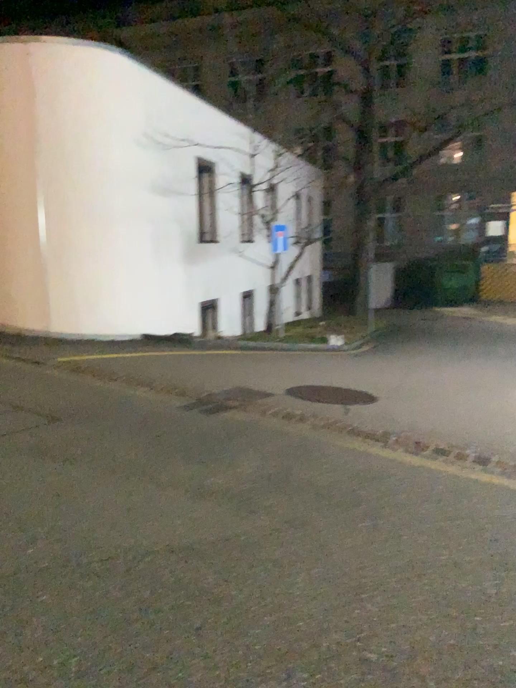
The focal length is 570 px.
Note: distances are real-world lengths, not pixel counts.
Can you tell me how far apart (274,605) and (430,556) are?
35.9 inches

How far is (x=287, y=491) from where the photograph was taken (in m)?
3.65

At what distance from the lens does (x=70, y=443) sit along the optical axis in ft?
14.2

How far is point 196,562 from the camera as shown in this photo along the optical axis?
2.79 metres

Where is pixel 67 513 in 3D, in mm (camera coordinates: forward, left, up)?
(3242, 1074, -1001)

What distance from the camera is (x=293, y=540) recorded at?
303 centimetres

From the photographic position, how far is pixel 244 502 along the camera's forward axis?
137 inches

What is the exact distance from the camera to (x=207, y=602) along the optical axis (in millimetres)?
2471

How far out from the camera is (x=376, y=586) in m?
2.63

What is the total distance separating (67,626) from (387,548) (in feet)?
5.21

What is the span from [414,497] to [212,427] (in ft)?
6.17

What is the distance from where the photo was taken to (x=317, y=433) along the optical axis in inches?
190

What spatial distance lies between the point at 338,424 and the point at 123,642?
3070 mm

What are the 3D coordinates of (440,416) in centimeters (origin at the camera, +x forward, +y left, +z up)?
(497, -159, -70)

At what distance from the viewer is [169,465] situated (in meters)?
4.01

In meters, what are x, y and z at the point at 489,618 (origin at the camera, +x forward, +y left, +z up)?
(2.45, -0.99, -1.20)

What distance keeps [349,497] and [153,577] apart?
1.43 metres
